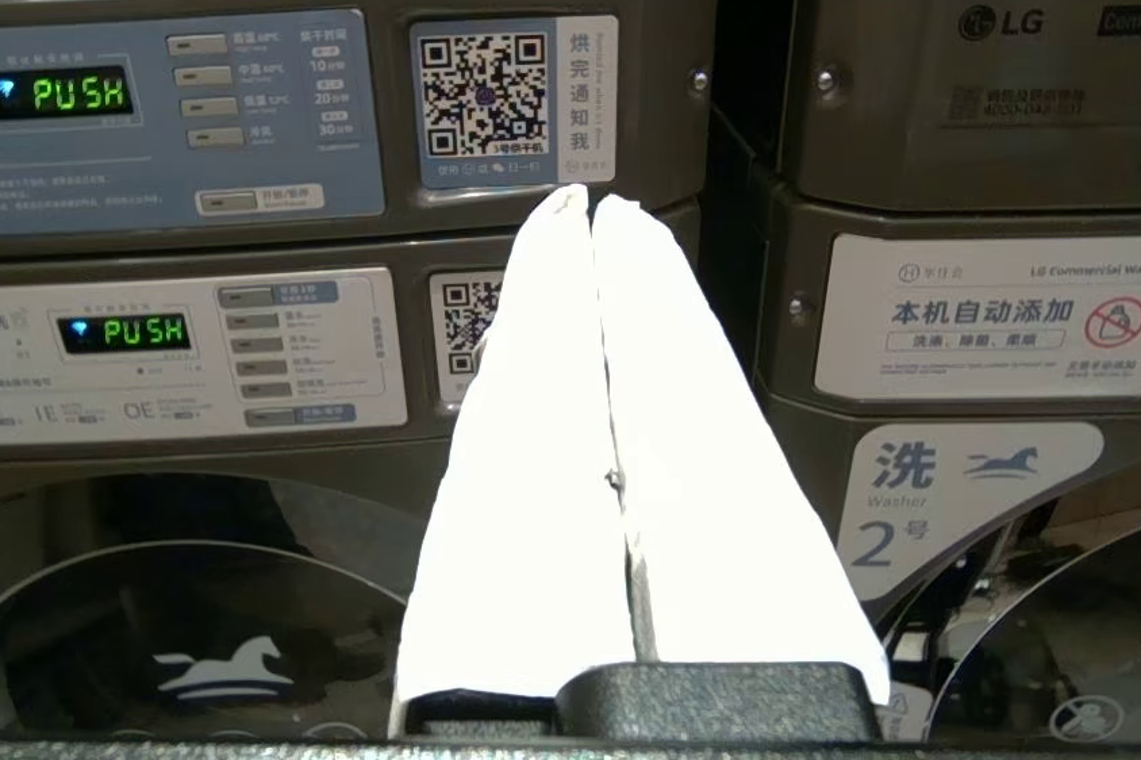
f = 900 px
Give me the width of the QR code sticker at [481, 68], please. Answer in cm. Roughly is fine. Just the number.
6
